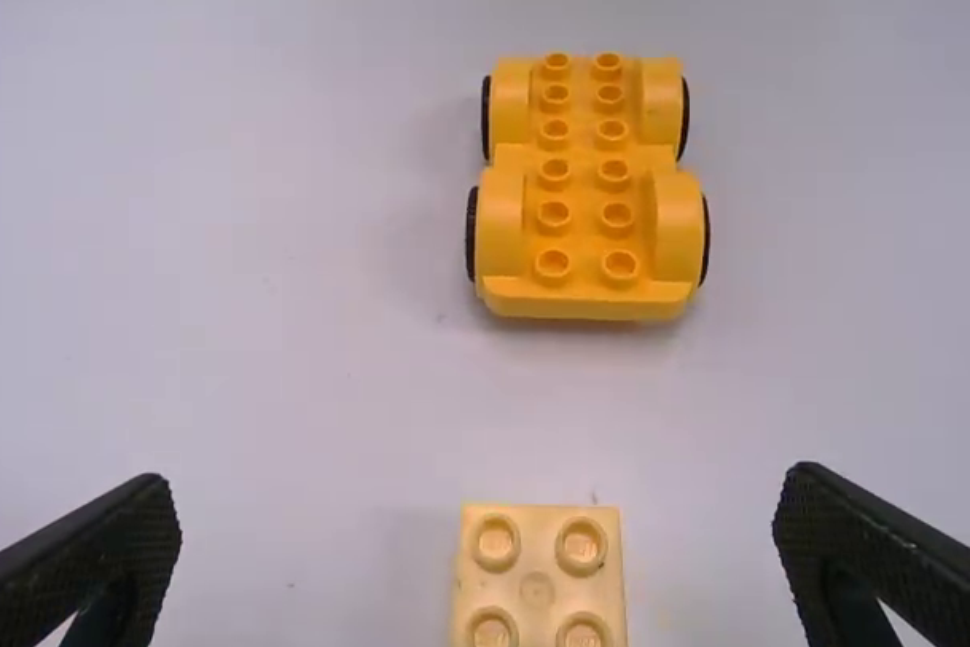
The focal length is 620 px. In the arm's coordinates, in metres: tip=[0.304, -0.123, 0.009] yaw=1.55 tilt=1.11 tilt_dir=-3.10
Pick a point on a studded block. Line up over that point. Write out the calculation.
Studded block: at (539, 590)
Going straight down, the gripper lands at: (495, 550)
Gap right in the picture ≈ 0.008 m
Gap up in the picture ≈ -0.007 m
Picture right, in the arm's axes = (cos(yaw), sin(yaw)) = (cos(1.55), sin(1.55)) = (0.021, 1.000)
Picture up, in the arm's axes = (-sin(yaw), cos(yaw)) = (-1.000, 0.021)
Move = gap right · picture right + gap up · picture up = 0.008 · (0.021, 1.000) + (-0.007) · (-1.000, 0.021) = (0.007, 0.008) m
Goal = tip + move = (0.304, -0.123) + (0.007, 0.008) = (0.311, -0.115) m
Length of the move = √(0.007² + 0.008²) = 0.011 m
Lined up already (within 0.02 m)? 0.011 < 0.02, so yes
